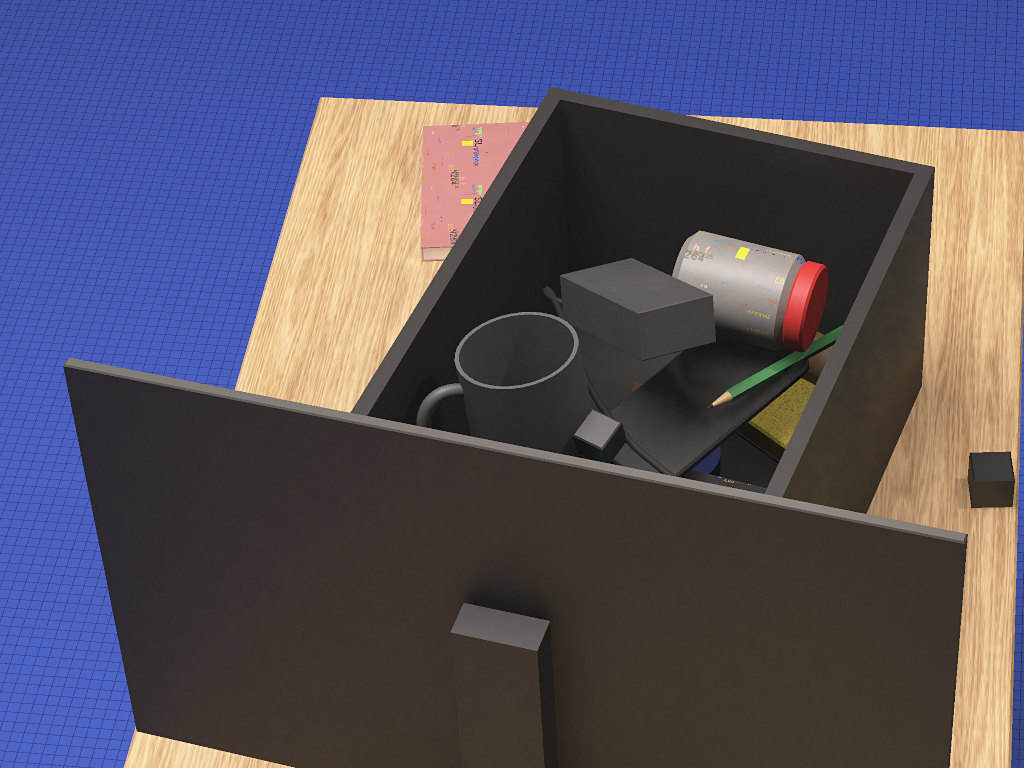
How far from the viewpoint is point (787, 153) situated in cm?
227.3

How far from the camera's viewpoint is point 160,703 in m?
2.04

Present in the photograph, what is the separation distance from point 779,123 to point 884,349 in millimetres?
465

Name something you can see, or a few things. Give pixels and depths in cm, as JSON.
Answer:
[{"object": "phone", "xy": [685, 400], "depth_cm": 225.5}, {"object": "block", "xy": [638, 309], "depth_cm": 214.9}]

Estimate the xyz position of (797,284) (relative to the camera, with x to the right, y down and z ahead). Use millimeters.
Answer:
(205, -71, 2212)

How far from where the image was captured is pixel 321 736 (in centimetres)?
201.2

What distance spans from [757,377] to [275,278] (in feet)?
1.56

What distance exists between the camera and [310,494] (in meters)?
1.85

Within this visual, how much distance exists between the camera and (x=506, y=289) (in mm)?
2304

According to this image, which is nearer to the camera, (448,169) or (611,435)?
(611,435)

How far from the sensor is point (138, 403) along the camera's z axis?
1845 mm

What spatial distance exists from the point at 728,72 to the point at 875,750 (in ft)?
7.69

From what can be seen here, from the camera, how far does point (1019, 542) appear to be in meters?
3.46

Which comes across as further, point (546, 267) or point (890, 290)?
point (546, 267)

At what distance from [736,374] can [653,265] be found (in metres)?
0.17

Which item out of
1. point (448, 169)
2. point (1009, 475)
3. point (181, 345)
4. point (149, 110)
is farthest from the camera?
point (149, 110)

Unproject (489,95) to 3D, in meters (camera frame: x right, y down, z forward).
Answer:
(-0.030, -0.383, 4.088)

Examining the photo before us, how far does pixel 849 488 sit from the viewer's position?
221.4 cm
